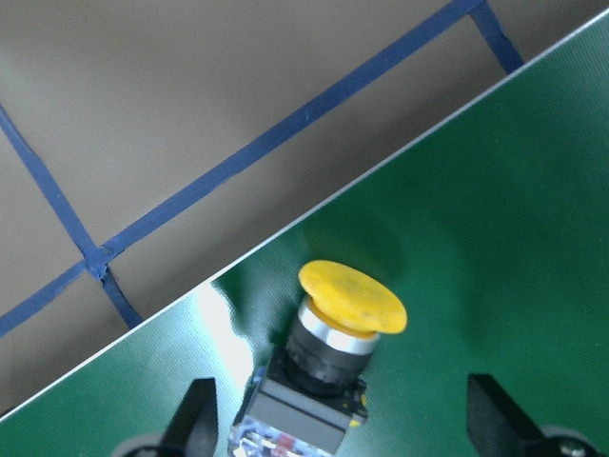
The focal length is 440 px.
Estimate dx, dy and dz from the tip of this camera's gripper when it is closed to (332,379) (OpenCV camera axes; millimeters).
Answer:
(-2, -2, 3)

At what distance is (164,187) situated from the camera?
9.68 inches

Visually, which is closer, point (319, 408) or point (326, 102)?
point (319, 408)

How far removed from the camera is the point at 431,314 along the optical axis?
17.0 centimetres

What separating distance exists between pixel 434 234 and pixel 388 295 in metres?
0.03

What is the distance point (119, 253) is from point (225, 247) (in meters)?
0.06

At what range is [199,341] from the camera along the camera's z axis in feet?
0.58

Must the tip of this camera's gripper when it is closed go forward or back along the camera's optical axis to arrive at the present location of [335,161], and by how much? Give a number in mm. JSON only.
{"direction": "forward", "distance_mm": 76}

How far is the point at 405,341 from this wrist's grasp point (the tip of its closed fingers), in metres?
0.03

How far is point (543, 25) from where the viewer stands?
0.726 feet

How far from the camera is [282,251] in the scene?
17.2cm

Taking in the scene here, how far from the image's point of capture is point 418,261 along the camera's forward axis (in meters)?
0.17

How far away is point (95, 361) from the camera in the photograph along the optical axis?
0.18 meters

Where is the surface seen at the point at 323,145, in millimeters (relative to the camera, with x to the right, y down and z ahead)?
(9, -45, 236)

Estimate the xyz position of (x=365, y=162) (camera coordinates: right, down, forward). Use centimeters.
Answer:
(3.2, -3.5, 23.5)

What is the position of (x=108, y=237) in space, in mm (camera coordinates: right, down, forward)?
(-112, 5, 251)

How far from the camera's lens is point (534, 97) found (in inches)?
6.27

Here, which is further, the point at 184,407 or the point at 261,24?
the point at 261,24

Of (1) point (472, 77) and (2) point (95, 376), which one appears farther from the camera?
(1) point (472, 77)

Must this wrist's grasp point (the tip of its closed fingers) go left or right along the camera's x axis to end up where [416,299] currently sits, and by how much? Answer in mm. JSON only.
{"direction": "right", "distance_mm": 30}

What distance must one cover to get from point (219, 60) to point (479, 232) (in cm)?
16.1

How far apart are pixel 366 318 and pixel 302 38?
15.2 cm

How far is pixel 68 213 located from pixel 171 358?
125 millimetres

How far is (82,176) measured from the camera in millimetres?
250

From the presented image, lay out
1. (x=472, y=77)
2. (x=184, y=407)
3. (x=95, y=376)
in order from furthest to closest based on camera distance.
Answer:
(x=472, y=77)
(x=95, y=376)
(x=184, y=407)

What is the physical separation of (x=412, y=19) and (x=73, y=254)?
226 millimetres

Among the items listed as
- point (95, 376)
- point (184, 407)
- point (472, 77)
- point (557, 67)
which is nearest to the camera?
point (184, 407)
